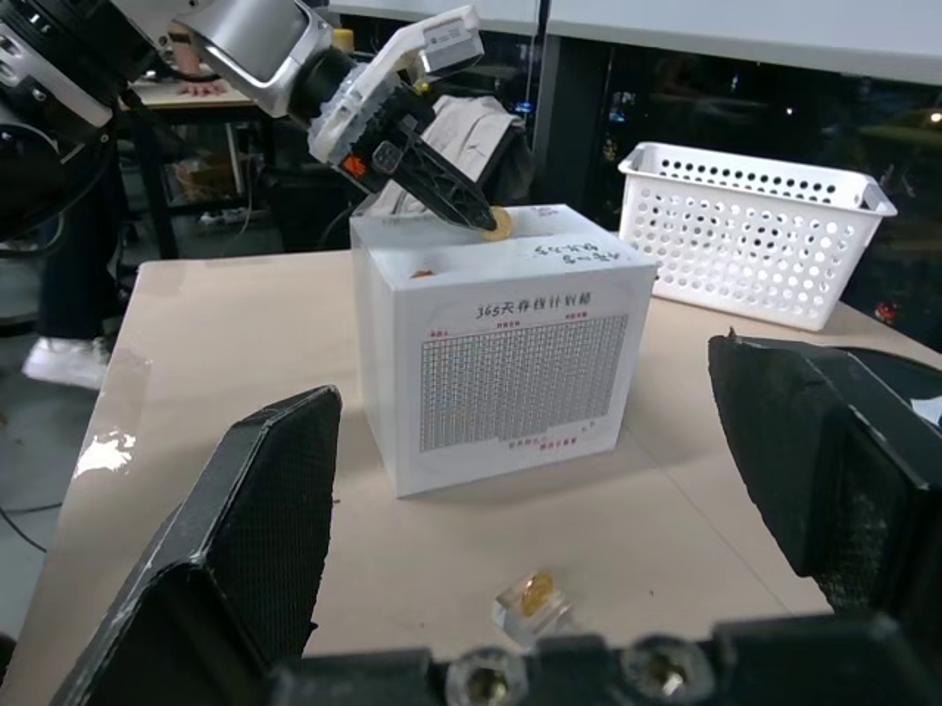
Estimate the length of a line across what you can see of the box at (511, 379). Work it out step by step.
True span ≈ 15.0 cm
Opposite edges: (502, 241), (517, 467)
Span in pixels = √((517 − 502)² + (467 − 241)²) = 226 px
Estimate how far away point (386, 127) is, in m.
0.31
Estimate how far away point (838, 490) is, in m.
0.07
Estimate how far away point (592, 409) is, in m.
0.39
